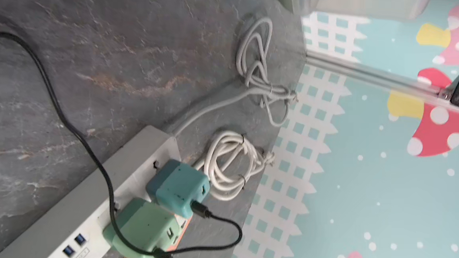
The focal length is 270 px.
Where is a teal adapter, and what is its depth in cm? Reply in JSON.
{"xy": [177, 187], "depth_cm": 25.1}
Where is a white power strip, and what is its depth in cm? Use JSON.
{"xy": [68, 250], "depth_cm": 19.6}
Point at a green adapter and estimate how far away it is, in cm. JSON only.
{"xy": [139, 229], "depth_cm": 22.0}
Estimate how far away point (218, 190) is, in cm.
44.3
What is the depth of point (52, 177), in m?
0.20
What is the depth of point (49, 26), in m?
0.17
